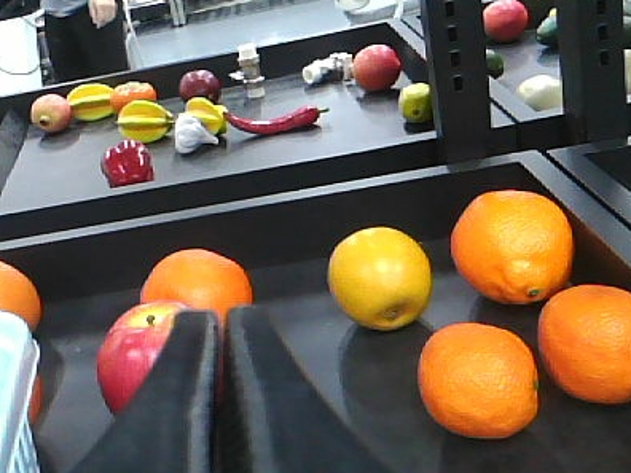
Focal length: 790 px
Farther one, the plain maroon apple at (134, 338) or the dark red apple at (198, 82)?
The dark red apple.
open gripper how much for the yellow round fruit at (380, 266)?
About 0.084m.
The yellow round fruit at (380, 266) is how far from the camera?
About 0.639m.
